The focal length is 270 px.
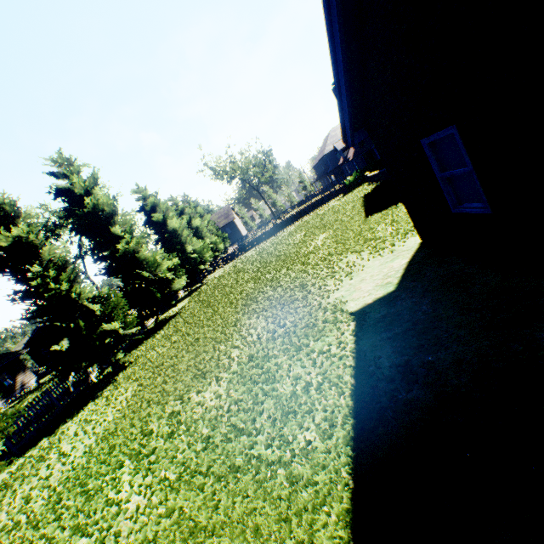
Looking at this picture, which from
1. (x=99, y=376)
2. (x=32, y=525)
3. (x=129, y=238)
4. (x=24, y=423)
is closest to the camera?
(x=32, y=525)

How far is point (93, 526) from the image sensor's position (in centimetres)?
452

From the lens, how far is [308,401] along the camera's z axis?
4277mm

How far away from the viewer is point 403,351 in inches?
164

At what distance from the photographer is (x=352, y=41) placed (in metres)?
5.28

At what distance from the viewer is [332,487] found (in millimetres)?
2873

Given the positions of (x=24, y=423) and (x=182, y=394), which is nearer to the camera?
(x=182, y=394)

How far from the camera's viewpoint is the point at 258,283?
14305mm

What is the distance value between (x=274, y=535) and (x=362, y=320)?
3722 mm

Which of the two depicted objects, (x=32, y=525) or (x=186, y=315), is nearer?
(x=32, y=525)

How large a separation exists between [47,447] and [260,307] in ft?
28.9

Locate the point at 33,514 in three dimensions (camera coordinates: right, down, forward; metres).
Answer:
(-5.12, 5.21, 5.84)

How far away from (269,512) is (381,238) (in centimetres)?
849

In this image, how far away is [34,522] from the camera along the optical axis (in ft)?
18.6

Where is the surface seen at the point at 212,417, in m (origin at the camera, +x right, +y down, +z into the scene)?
(-1.15, 2.83, 5.28)

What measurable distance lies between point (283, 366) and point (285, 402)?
1.18 m

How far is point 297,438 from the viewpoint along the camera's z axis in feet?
12.5

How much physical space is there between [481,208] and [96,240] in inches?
807

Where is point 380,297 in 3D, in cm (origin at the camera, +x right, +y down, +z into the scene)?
(238, 57, 598)

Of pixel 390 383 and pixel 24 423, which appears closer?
pixel 390 383

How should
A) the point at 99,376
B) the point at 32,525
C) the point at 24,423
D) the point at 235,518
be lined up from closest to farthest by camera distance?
the point at 235,518 → the point at 32,525 → the point at 24,423 → the point at 99,376

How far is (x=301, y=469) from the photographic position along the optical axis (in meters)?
3.28

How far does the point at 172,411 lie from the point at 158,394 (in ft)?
5.68
